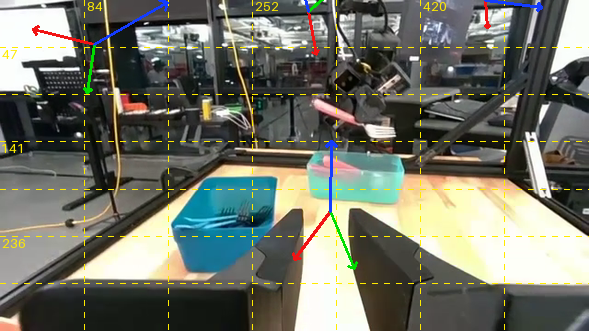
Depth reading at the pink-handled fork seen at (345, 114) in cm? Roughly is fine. 57 cm
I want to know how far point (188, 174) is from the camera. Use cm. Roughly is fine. 67 cm
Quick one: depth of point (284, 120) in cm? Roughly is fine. 368 cm
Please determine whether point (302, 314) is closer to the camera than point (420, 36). yes
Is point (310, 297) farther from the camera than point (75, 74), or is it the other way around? point (75, 74)
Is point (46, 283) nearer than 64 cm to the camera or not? yes
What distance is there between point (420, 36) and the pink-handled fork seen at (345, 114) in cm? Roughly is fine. 71 cm
